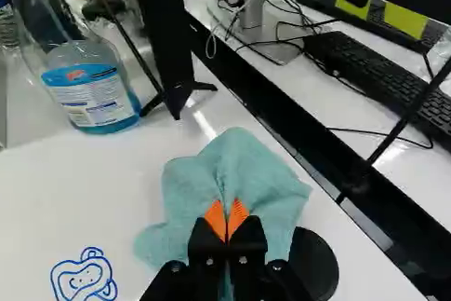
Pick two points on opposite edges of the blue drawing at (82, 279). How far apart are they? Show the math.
True size ≈ 6.6 cm
Edges: (52, 288), (111, 271)
Size in pixels = √((111 − 52)² + (288 − 271)²) = 61 px
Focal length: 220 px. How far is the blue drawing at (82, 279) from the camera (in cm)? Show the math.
Distance = focal length × true size / size in pixels = 220 × 6.6 / 61 = 23.8 cm
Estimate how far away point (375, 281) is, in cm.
25.2
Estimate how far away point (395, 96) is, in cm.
37.9
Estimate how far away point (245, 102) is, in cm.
45.0
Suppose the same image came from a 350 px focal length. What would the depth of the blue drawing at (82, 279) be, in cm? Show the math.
Distance = focal length × true size / size in pixels = 350 × 6.6 / 61 = 37.9 cm
